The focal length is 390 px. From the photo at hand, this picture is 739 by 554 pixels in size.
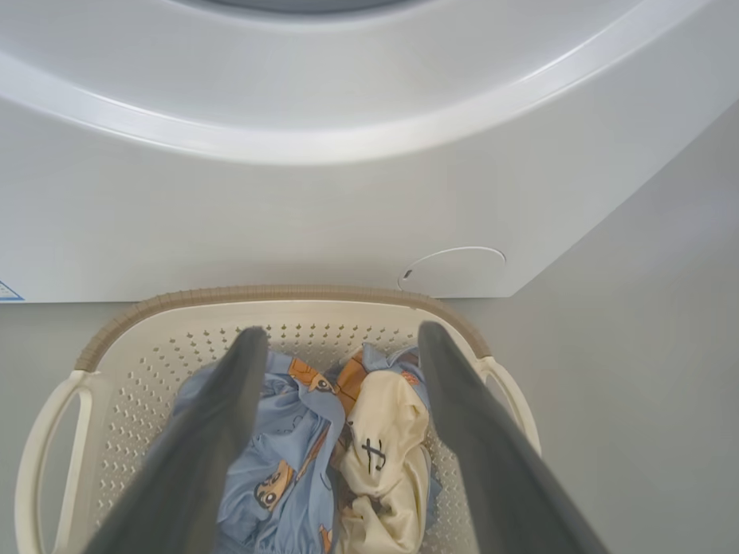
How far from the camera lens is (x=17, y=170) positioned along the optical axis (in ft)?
0.708

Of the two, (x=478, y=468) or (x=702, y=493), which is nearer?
(x=478, y=468)

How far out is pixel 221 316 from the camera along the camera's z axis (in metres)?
0.294

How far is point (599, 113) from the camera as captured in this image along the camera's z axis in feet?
0.813

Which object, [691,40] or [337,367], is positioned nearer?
[691,40]

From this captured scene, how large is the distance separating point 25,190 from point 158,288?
143 mm

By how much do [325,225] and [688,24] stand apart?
246 mm

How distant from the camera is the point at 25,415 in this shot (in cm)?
32.7

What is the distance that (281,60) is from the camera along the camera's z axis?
0.210 m

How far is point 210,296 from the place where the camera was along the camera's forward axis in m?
0.276

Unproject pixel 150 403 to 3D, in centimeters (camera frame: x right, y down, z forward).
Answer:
(-18.6, 10.8, 31.5)

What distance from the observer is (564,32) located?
0.706 feet

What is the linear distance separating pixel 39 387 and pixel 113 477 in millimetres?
159

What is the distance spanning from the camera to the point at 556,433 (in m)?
0.443

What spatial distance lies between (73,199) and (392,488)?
0.303 meters

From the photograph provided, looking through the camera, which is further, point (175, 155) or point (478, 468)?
point (175, 155)

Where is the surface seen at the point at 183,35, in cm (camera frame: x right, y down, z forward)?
(-9.2, -12.1, 19.0)

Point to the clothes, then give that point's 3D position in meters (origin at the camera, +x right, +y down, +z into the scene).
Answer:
[274,465], at (-0.068, 0.137, 0.270)
